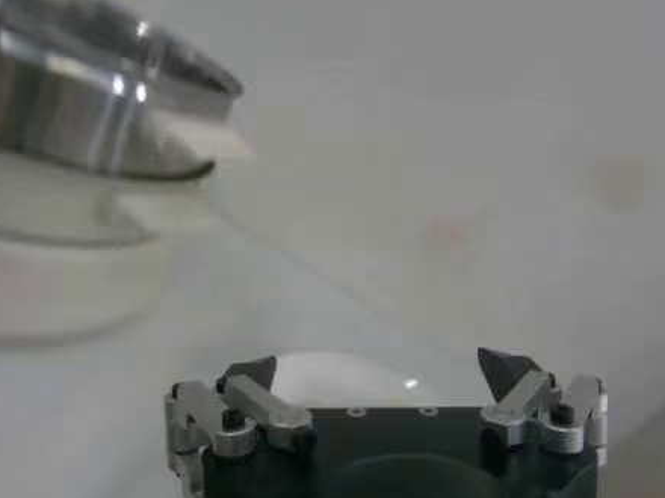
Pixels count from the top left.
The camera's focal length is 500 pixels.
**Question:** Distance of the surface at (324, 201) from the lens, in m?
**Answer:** The camera is 0.69 meters from the surface at (324, 201).

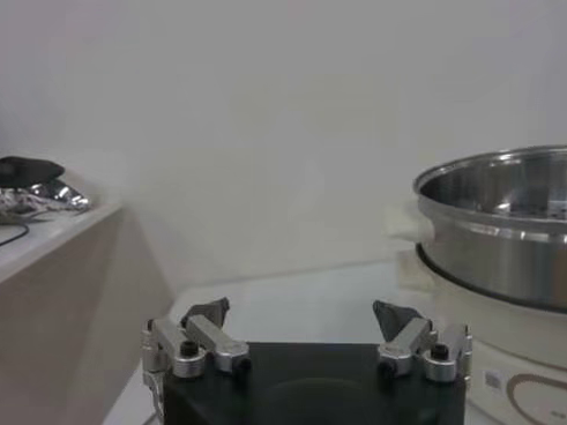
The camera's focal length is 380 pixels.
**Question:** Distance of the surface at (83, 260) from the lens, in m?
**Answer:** The camera is 0.75 meters from the surface at (83, 260).

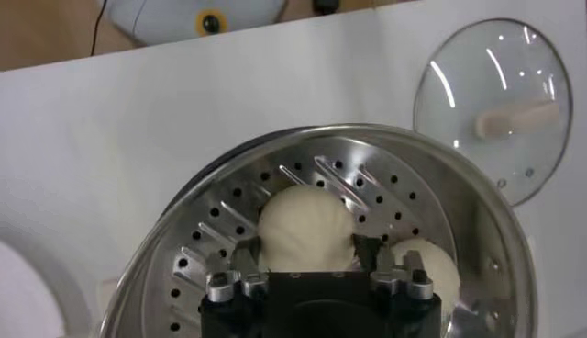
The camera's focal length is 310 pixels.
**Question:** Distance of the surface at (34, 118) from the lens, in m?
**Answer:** The camera is 0.33 meters from the surface at (34, 118).

